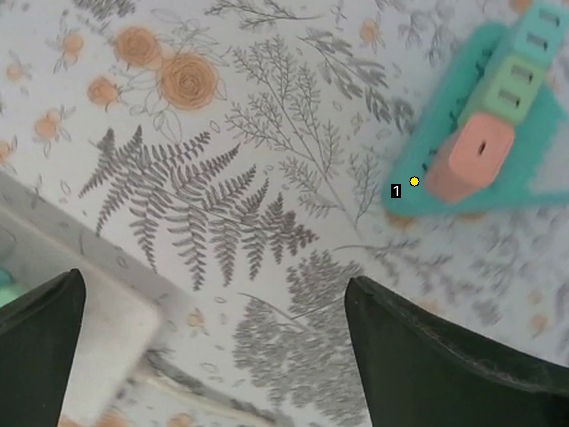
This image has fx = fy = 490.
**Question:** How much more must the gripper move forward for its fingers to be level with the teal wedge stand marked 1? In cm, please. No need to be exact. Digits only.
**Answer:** 14

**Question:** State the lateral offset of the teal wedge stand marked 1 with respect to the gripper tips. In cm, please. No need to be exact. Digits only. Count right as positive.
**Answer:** 13

